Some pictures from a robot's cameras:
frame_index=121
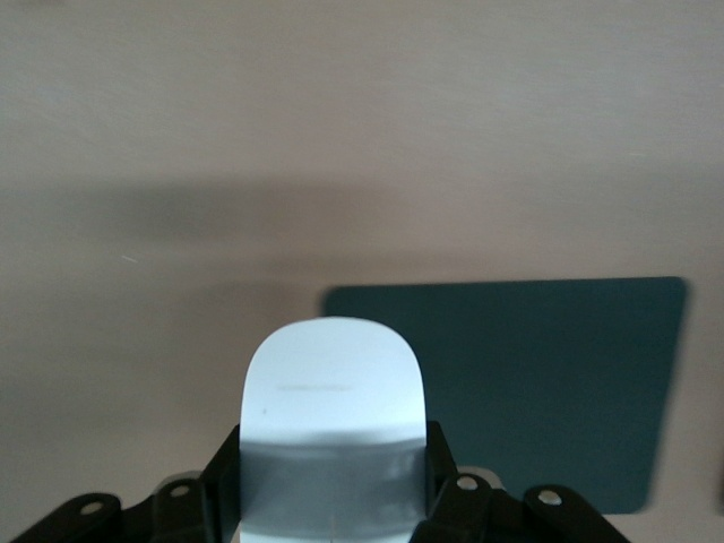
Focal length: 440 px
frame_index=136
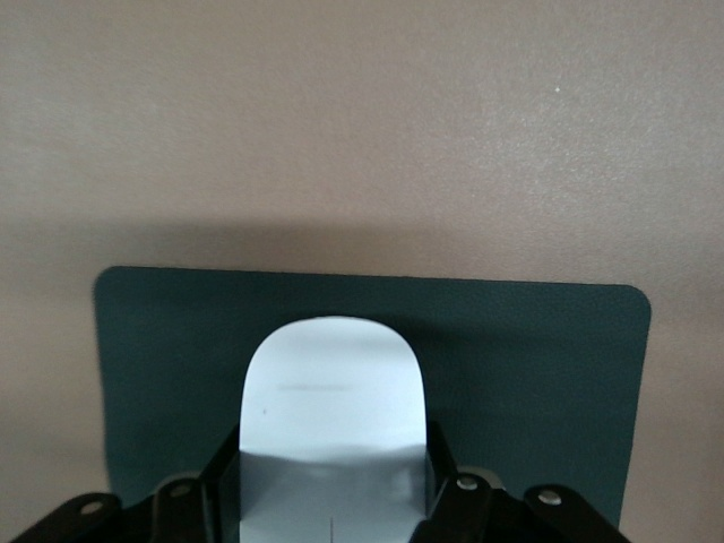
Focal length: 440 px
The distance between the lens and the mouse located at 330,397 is 14 cm.
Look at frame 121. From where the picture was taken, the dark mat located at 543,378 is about 25 cm away.
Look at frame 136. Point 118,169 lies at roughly 16 cm from the camera.
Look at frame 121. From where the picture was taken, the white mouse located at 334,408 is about 14 cm away.
